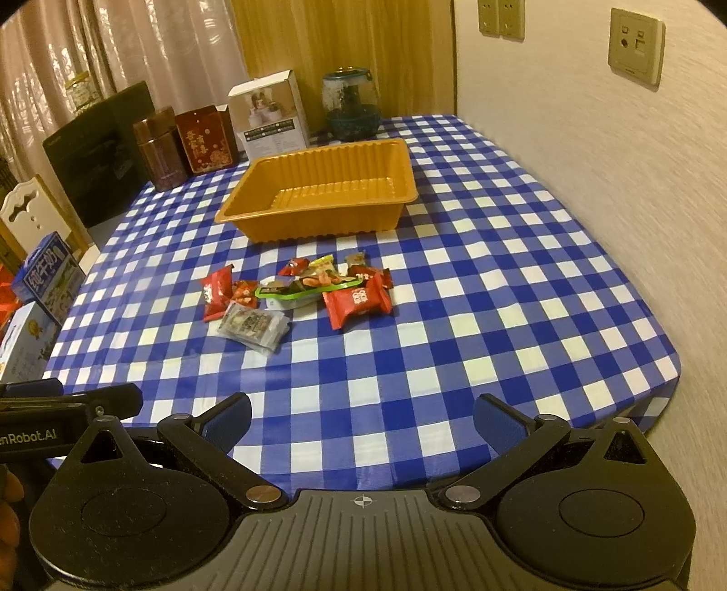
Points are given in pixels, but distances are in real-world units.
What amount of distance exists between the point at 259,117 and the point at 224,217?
32.8cm

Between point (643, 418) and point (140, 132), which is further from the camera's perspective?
point (140, 132)

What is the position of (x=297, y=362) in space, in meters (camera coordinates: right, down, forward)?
(-0.065, 0.048, 0.333)

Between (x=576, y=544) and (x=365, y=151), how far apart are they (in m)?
0.585

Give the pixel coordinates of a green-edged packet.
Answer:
(304,289)

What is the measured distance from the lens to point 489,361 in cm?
30.5

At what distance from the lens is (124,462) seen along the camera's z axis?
0.056 m

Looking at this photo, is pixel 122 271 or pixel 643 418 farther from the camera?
pixel 122 271

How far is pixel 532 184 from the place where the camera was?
500 millimetres

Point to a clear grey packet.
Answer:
[252,325]

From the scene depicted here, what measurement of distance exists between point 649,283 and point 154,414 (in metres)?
0.596

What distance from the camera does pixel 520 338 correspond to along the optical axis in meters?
0.317

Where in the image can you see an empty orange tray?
(399, 191)

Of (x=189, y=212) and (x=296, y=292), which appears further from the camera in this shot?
(x=189, y=212)

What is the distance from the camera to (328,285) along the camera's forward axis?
0.357 metres

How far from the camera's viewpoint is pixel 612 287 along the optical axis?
0.340 metres

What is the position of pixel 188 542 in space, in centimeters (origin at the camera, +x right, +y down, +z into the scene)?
(-2.8, 3.7, 4.0)

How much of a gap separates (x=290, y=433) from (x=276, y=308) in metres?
0.155

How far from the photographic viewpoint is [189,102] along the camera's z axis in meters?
1.270

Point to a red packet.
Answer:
(356, 303)

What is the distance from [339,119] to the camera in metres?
0.655
